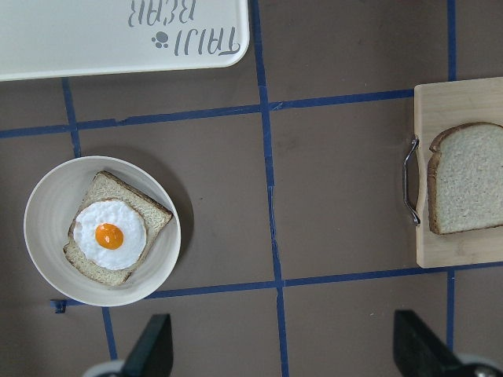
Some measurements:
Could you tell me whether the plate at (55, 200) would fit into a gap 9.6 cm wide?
No

